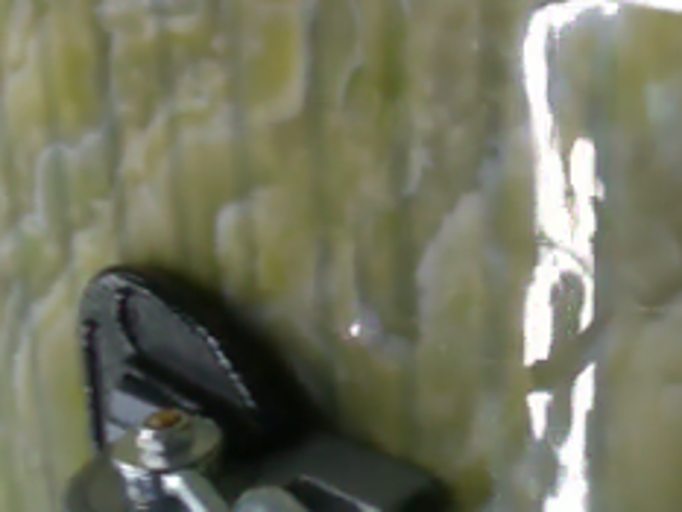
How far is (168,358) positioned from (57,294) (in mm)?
134

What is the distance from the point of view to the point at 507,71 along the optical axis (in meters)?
0.400

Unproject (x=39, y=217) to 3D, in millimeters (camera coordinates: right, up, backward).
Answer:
(-138, 18, -656)

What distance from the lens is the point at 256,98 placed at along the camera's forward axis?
0.501 meters

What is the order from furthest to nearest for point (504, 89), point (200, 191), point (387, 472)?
point (200, 191), point (387, 472), point (504, 89)

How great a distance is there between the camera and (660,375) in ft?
1.279

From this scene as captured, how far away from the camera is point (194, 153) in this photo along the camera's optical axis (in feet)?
1.781

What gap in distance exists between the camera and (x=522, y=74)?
396 millimetres

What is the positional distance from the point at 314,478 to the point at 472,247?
4.45 inches

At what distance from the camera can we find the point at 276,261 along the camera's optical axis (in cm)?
52.4

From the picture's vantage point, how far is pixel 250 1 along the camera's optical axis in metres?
0.485

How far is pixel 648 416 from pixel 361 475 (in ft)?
0.411

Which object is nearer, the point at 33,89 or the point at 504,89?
the point at 504,89

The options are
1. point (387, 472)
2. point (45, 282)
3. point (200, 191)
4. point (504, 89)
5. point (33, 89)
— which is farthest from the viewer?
point (45, 282)

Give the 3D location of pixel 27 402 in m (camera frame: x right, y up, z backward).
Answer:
(-0.160, -0.076, -0.733)

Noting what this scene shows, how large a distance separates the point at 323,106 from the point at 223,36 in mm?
55

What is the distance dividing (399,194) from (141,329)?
15.2 centimetres

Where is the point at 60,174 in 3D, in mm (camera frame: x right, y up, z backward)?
(-124, 37, -628)

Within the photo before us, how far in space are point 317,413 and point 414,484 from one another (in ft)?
0.230

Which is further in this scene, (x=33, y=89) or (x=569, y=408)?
(x=33, y=89)

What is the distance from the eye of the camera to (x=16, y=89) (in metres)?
0.633

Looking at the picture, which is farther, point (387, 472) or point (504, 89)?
point (387, 472)

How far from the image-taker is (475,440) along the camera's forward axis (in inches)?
18.31
